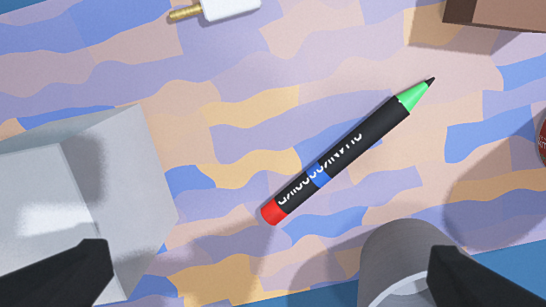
For this frame, decide whether the end effector is aligned with the cube seen at (x=515, y=2) to within 5 cm. True or false?

false

In the wrist-mounted camera's picture, how far above or below the tool's aim does the box seen at (x=80, y=195) appear?

up: 0.1 cm

How much space is there between your fingertips and the marker?

about 12.3 cm

Does the box seen at (x=80, y=195) sit on the left-hand side of the gripper in this picture? True or false?

true

How far forward, along the gripper's axis, is the cube seen at (x=515, y=2) from the tips of the jaws?

about 9.1 cm

Along the approach axis only, how far from the fingertips to the box seen at (x=80, y=195)?

about 4.5 cm

